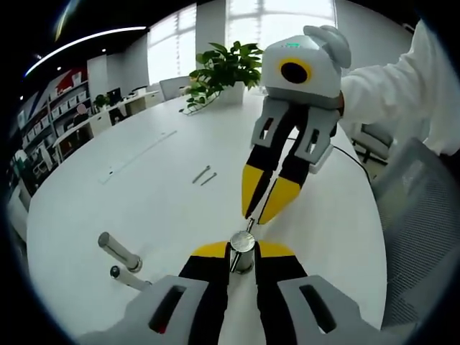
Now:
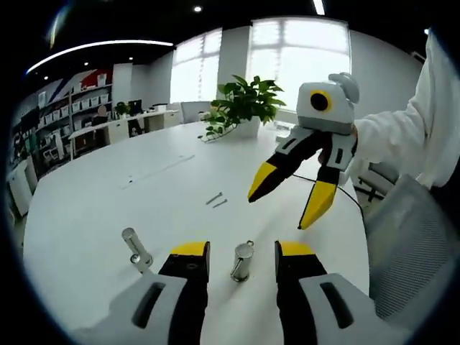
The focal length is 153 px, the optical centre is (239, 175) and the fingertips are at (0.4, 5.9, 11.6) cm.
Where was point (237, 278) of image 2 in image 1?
[239, 270]
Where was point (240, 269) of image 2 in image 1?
[241, 262]
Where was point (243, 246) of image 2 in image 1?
[240, 236]
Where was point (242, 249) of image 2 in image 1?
[239, 240]
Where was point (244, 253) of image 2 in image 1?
[242, 245]
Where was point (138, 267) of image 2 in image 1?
[122, 280]
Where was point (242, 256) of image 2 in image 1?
[240, 250]
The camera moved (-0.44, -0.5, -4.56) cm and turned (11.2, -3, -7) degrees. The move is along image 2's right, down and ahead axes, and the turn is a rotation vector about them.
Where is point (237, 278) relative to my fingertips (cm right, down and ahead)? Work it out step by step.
In image 1: (239, 270)
Lens distortion: too large to triangulate
Estimated depth ≈ 16.5 cm
Right of the camera ≈ -0.3 cm
Down from the camera ≈ 13.4 cm
From the fingertips = (right, down, depth) - fingertips = (-0.3, 13.4, 16.5) - (0.4, 5.9, 11.6) = (-0.7, 7.5, 4.9) cm
If I closed now, would that point be between the fingertips? no
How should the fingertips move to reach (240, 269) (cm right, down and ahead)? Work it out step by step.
In image 1: (241, 262)
Lens distortion: too large to triangulate
Estimated depth ≈ 15.4 cm
Right of the camera ≈ 0.1 cm
Down from the camera ≈ 10.9 cm
From the fingertips = (right, down, depth) - fingertips = (0.1, 10.9, 15.4) - (0.4, 5.9, 11.6) = (-0.3, 5.0, 3.8) cm
If I closed now, would that point be between the fingertips? no
